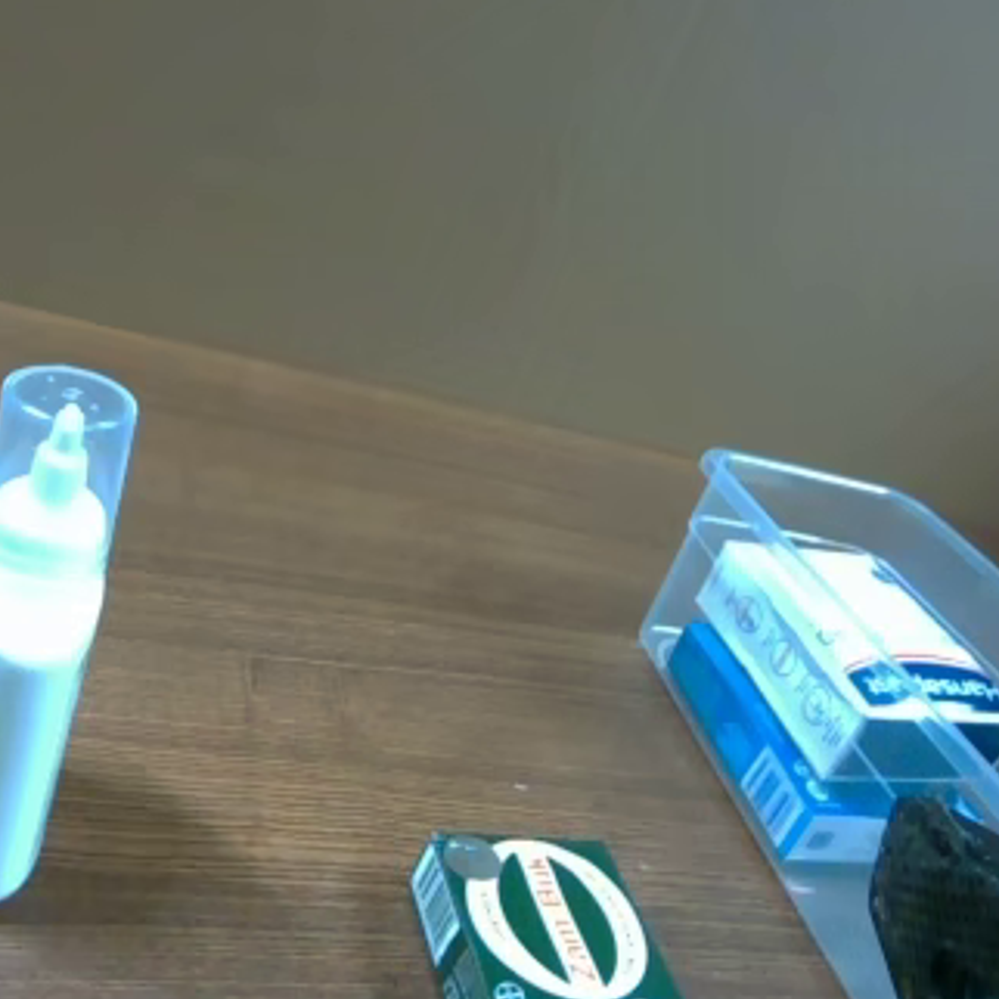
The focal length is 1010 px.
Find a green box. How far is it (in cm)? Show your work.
Location: (541, 950)
Endpoints: (426, 940), (653, 940)
Span in pixels = 653 - 426 = 227 px
Real span ~ 6.6 cm
Distance = focal length * real span / span in pixels = 1010 * 6.6 / 227 = 29.4 cm
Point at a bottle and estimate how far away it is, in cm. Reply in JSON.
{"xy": [32, 600], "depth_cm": 21.8}
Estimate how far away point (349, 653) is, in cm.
40.5
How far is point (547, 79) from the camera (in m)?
0.56
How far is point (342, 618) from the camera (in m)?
0.42
